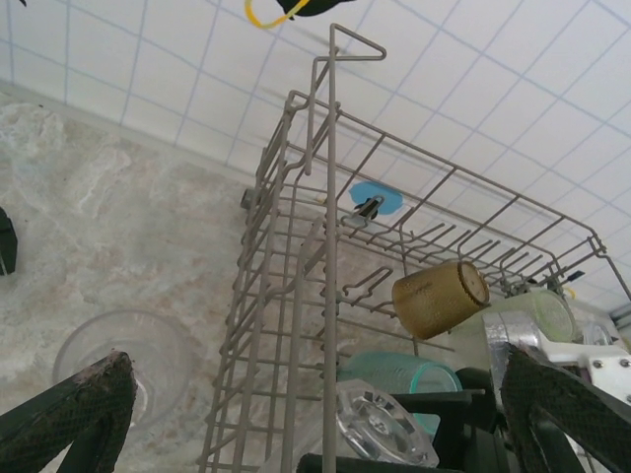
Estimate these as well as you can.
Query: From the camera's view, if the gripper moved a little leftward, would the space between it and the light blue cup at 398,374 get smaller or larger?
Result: larger
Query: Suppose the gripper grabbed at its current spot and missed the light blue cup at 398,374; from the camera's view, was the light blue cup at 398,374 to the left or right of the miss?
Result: right
